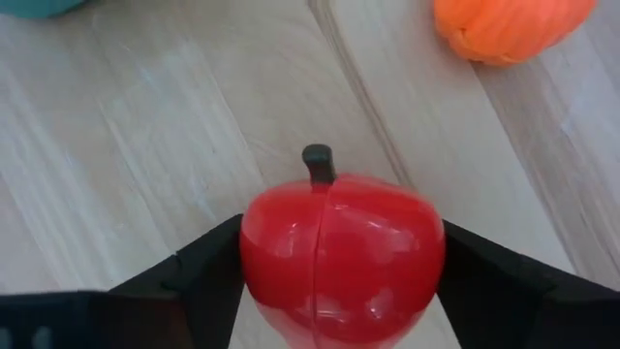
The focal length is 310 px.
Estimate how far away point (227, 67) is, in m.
0.124
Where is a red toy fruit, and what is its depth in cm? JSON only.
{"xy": [343, 243], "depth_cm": 7.0}
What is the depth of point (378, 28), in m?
0.124
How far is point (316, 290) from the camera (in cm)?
7.0
